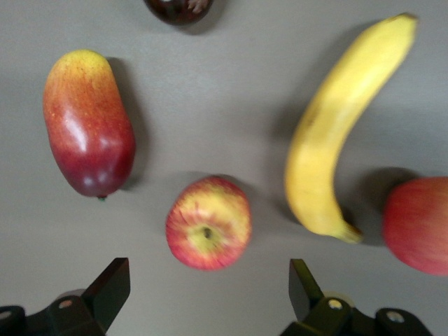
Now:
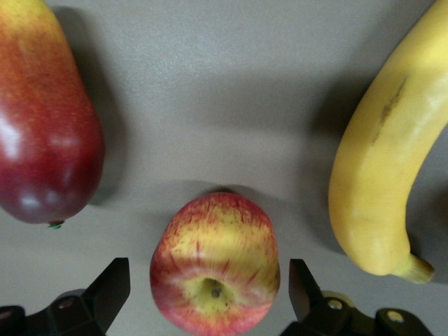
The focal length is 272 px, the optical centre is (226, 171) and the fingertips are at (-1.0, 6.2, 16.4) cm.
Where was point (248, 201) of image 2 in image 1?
[230, 183]
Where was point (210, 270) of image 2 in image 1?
[204, 220]
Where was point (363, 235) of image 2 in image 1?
[305, 203]
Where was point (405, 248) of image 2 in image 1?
[336, 214]
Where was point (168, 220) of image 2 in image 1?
[177, 195]
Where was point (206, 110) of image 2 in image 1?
[203, 123]
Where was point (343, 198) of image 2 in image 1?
[290, 178]
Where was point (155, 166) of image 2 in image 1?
[167, 161]
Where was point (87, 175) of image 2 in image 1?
[125, 164]
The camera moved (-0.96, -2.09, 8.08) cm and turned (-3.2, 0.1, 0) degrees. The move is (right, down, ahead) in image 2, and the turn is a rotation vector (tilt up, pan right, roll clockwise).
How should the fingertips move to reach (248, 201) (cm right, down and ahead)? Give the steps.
Same point in image 1: (230, 183)
Lens distortion: small
Corrected for the turn = (230, 183) rotated by (3.2, -0.1, 0) degrees = (230, 168)
Shift in y = 168 - 201 = -33 px
Pixels from centre = 168 - 171 = -3 px
Depth = (focal length * move down - pixels from centre * move ahead) / shift = (272 * (-2.09) - (-3) * 8.08) / (-33) = (-568.48 - (-24.24)) / (-33) = -544.24 / (-33) = 16.5 cm
Right of the camera = (x - centre x) * depth / focal length = (248 - 226) * 16.5 / 272 = 1.3 cm
Down from the camera = (y - centre y) * depth / focal length = (201 - 171) * 16.5 / 272 = 1.8 cm
From the fingertips = (right, down, depth) - fingertips = (1.3, 1.8, 16.5) - (-1.0, 6.2, 16.4) = (2.3, -4.4, 0.1) cm
Between the fingers? no
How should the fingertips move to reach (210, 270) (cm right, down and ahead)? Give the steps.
Same point in image 1: (204, 220)
Lens distortion: small
Corrected for the turn = (204, 220) rotated by (3.2, -0.1, 0) degrees = (204, 204)
Shift in y = 204 - 270 = -66 px
Pixels from centre = 204 - 171 = 33 px
Depth = (focal length * move down - pixels from centre * move ahead) / shift = (272 * (-2.09) - 33 * 8.08) / (-66) = (-568.48 - 266.64) / (-66) = -835.12 / (-66) = 12.7 cm
Right of the camera = (x - centre x) * depth / focal length = (210 - 226) * 12.7 / 272 = -0.7 cm
Down from the camera = (y - centre y) * depth / focal length = (270 - 171) * 12.7 / 272 = 4.6 cm
From the fingertips = (right, down, depth) - fingertips = (-0.7, 4.6, 12.7) - (-1.0, 6.2, 16.4) = (0.3, -1.6, -3.7) cm
Between the fingers? no
